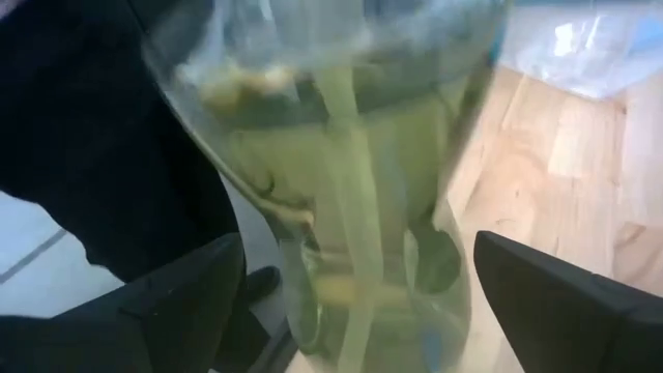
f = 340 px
Input: please estimate depth for the spot at pixel column 591, row 45
a: 0.639 m b: 0.896 m c: 0.456 m d: 0.326 m
Output: d
Input: Which has the larger distance to the camera, the spot at pixel column 556, row 52 or the spot at pixel column 645, row 281?
a: the spot at pixel column 645, row 281 b: the spot at pixel column 556, row 52
Output: b
Input: Which is farther out, the spot at pixel column 516, row 118 or the spot at pixel column 608, row 146?
a: the spot at pixel column 608, row 146 b: the spot at pixel column 516, row 118
Output: b
Input: Work out how far the spot at pixel column 581, row 292 is from the camera's viewpoint.
a: 0.066 m b: 0.032 m c: 0.139 m d: 0.015 m
Output: a
